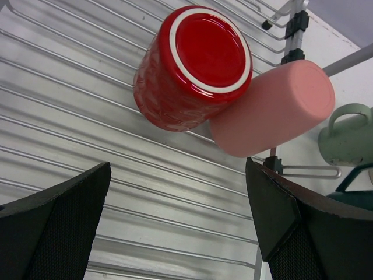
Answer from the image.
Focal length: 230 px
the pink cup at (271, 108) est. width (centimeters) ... 6.4
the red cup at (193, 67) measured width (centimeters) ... 7.7
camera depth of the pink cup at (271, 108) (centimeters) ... 18.4
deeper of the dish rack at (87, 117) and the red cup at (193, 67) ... dish rack
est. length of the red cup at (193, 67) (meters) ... 0.110
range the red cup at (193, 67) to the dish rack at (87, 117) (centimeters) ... 14.8
